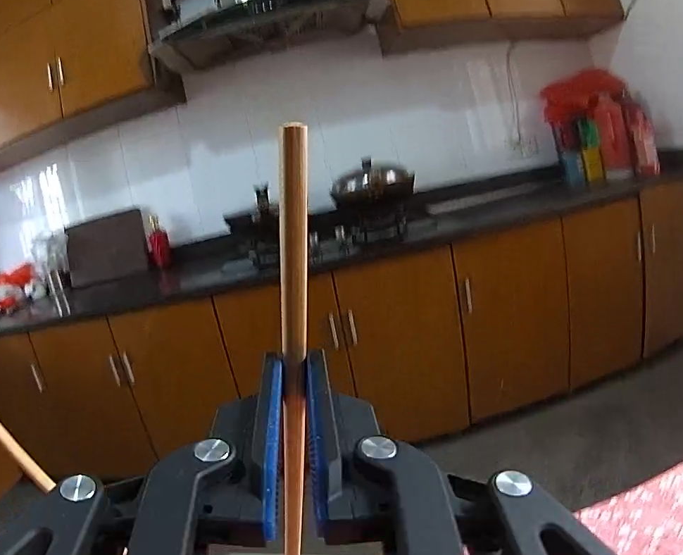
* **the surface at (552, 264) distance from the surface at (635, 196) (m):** 0.45
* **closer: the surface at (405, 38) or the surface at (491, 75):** surface at (405, 38)
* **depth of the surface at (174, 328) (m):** 1.31
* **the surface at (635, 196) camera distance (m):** 1.32
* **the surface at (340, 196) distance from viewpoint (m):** 1.51
